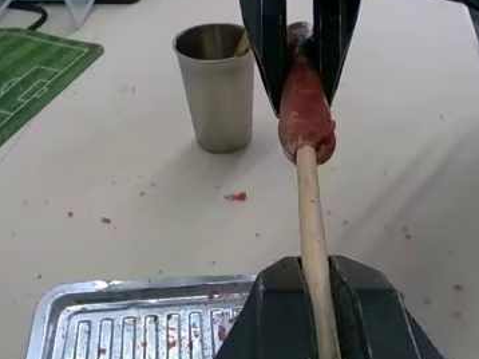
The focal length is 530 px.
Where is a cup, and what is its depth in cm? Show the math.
Pixel: (216, 75)
Edge pixels: (206, 25), (236, 150)
Apparent span = sqrt((236 - 206)^2 + (150 - 25)^2) = 129 px
Actual span ≈ 9.4 cm
Depth = focal length * actual span / apparent span = 530 * 9.4 / 129 = 38.6 cm
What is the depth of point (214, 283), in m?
0.302
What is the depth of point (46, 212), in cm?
36.9
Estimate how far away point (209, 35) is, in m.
0.387
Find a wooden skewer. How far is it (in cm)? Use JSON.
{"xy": [313, 249], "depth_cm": 9.3}
